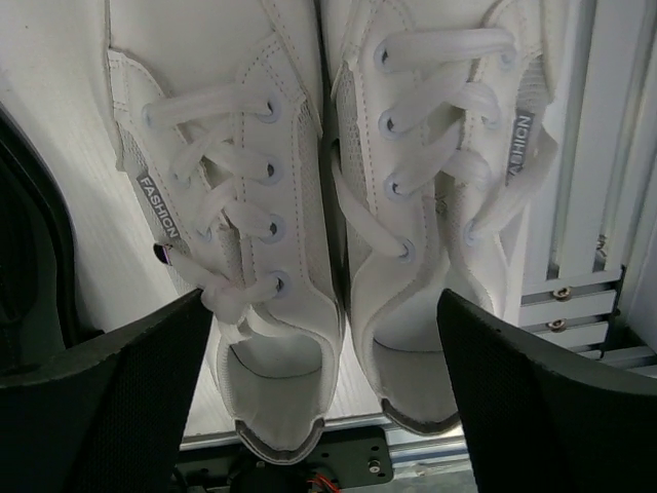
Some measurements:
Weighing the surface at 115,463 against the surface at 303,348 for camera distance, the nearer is the surface at 115,463.
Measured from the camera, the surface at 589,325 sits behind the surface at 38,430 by 8.9 inches.
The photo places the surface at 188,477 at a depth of 13.4 inches.
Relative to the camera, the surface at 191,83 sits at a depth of 4.9 inches.
